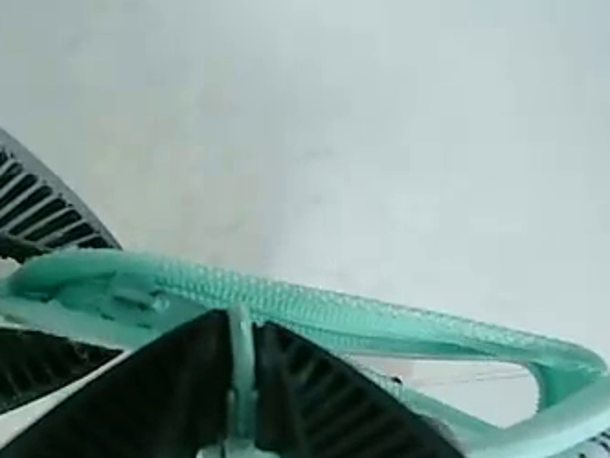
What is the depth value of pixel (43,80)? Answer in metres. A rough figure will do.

0.38 m.

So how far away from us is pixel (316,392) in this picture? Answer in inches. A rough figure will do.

5 in.

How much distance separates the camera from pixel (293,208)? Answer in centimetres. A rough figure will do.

41 cm.

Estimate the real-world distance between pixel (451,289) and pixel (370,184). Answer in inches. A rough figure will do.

3 in.

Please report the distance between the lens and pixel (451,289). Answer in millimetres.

437 mm.

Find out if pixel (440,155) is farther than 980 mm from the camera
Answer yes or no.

No.

